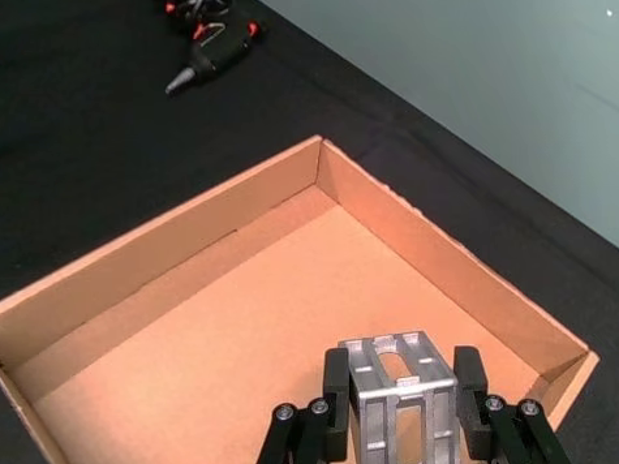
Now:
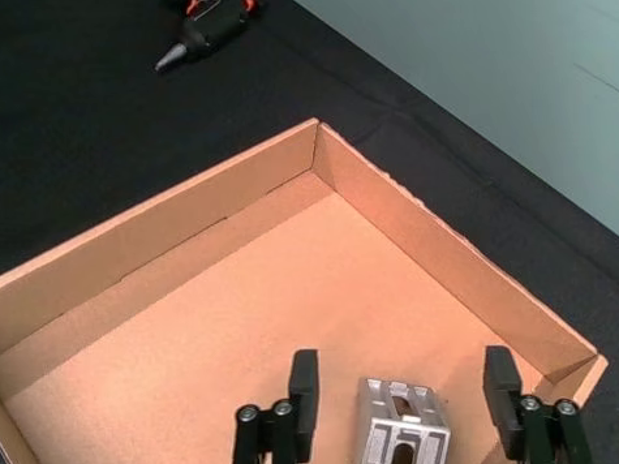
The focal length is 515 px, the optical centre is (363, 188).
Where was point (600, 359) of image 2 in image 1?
[590, 355]
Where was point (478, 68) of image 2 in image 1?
[473, 85]
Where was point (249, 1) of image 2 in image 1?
[252, 27]
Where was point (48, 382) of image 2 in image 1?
[73, 385]
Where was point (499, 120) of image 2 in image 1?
[495, 135]
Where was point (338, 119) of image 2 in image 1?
[339, 135]
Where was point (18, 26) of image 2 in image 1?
[36, 54]
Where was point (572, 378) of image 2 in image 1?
[566, 375]
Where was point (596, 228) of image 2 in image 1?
[587, 235]
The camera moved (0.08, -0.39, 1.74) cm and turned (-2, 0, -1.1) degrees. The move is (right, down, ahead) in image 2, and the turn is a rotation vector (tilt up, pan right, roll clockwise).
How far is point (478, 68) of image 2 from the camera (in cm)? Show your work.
Match in image 1: (473, 85)
Lens distortion: small
Corrected for the turn = (473, 85) rotated by (2, 0, 1.1) degrees = (476, 68)
Shift in x = 476 - 478 = -2 px, too small to triangulate
Depth ≈ 68.4 cm
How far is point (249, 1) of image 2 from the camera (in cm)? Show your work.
Match in image 1: (252, 27)
Lens distortion: small
Corrected for the turn = (252, 27) rotated by (2, 0, 1.1) degrees = (254, 5)
Shift in x = 254 - 249 = 5 px, too small to triangulate
Depth ≈ 41.7 cm
